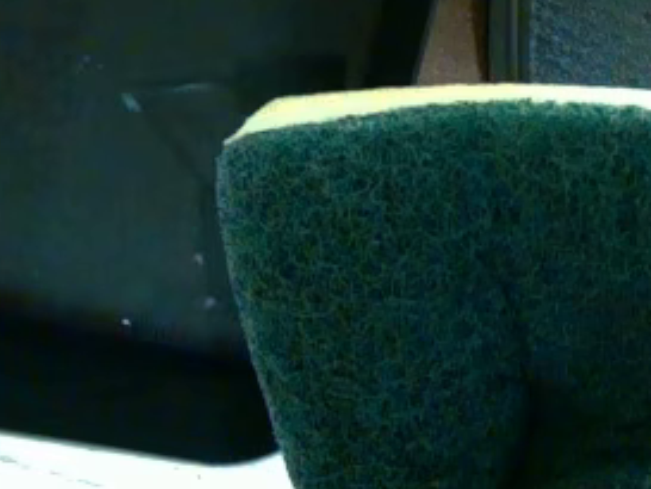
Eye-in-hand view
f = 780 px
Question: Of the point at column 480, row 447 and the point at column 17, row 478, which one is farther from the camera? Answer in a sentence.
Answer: Ranking the point at column 17, row 478 and the point at column 480, row 447 by depth, the farther comes out as the point at column 17, row 478.

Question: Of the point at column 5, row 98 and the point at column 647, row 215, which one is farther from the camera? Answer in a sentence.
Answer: Ranking the point at column 647, row 215 and the point at column 5, row 98 by depth, the farther comes out as the point at column 5, row 98.

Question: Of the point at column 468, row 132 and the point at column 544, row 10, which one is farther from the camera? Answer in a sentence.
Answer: Ranking the point at column 544, row 10 and the point at column 468, row 132 by depth, the farther comes out as the point at column 544, row 10.

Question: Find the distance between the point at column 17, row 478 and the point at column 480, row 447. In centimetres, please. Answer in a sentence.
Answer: In the real scene, the point at column 17, row 478 and the point at column 480, row 447 are separated by 18.5 centimeters, point to point.

